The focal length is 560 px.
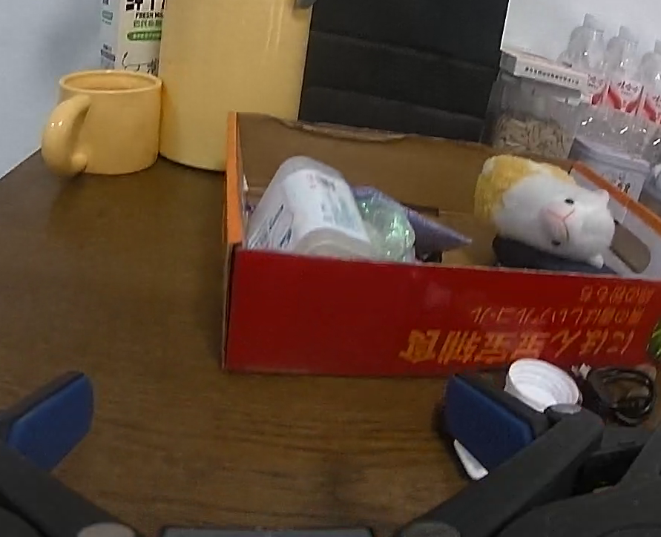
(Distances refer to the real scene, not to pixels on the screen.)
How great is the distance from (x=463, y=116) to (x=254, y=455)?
19.77 inches

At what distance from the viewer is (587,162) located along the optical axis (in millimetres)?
631

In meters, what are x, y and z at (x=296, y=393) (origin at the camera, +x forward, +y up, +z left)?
(0.263, -0.060, 0.016)

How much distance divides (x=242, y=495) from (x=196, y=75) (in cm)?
36.6

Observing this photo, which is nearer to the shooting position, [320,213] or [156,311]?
[320,213]

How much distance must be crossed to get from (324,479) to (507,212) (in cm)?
23.7

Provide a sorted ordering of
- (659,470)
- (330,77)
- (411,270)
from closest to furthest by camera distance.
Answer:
(659,470) < (411,270) < (330,77)

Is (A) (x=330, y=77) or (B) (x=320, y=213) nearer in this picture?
(B) (x=320, y=213)

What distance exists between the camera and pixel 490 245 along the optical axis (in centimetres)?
45.2

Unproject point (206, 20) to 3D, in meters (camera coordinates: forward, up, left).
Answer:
(0.429, 0.211, 0.102)

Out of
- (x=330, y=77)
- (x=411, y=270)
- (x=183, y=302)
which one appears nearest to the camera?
(x=411, y=270)

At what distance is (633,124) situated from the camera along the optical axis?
2.225 ft

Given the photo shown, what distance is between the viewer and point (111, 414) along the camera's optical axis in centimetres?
22.7

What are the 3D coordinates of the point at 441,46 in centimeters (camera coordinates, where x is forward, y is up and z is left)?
(58.0, 24.6, -12.9)

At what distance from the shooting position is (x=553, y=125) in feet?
2.00

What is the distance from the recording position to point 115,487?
194mm

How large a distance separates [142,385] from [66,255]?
134mm

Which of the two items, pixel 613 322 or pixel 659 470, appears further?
pixel 613 322

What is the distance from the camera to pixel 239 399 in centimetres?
25.2

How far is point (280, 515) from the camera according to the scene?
0.657 ft

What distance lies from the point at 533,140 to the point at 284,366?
1.571ft

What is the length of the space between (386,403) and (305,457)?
0.183ft

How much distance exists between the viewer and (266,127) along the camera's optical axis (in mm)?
428
